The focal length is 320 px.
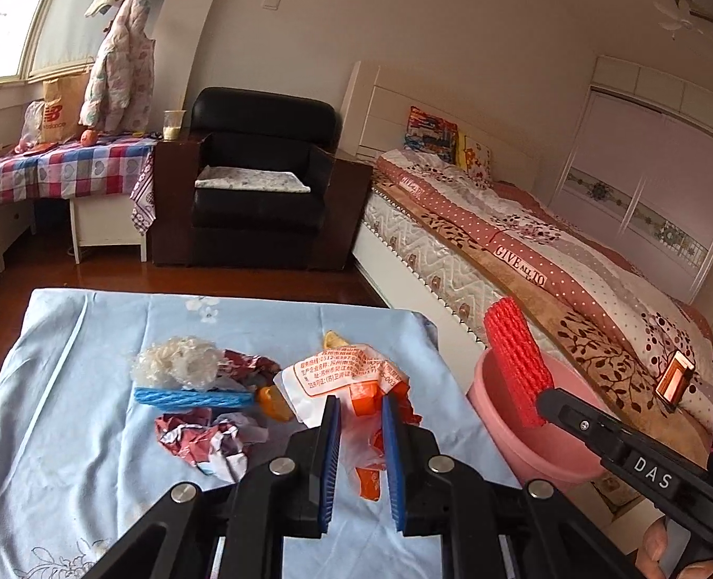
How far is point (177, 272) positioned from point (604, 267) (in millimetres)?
1543

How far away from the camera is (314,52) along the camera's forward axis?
153.8cm

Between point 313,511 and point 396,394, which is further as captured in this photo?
point 396,394

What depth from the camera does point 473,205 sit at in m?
1.107

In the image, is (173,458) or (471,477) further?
(173,458)

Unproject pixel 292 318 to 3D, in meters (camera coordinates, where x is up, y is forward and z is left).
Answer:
(-0.034, 0.380, 0.076)

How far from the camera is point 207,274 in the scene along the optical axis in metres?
1.284

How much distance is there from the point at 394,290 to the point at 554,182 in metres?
2.556

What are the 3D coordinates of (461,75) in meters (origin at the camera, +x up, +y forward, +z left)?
(1.530, 1.843, -0.719)

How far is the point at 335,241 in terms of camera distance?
4.824 feet

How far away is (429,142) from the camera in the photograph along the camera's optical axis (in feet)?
6.038

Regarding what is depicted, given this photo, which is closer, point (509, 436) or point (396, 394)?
point (396, 394)

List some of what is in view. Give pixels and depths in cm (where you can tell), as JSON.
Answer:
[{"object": "crumpled orange-and-white plastic wrapper", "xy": [349, 382], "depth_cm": 12.5}, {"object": "tabletop", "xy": [76, 440]}]

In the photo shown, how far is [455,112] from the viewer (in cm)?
194.5

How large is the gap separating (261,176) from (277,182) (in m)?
0.098

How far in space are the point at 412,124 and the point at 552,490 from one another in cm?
206.9

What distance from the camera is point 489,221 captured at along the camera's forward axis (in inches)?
37.61

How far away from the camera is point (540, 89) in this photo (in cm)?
207.2
